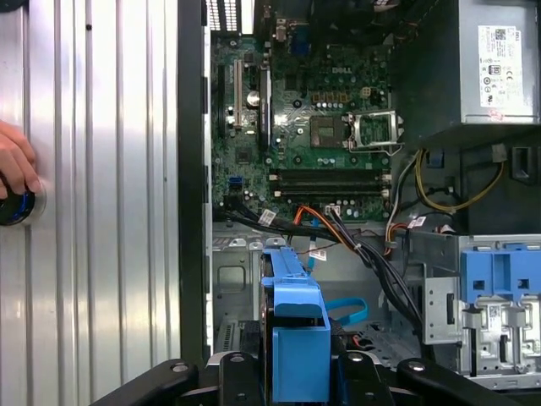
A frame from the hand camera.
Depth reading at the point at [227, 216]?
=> 38.8 centimeters.
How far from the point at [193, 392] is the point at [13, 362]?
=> 47.2 centimeters.
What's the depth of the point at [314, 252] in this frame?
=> 39.4 centimeters.
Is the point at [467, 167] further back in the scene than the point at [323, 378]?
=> Yes.
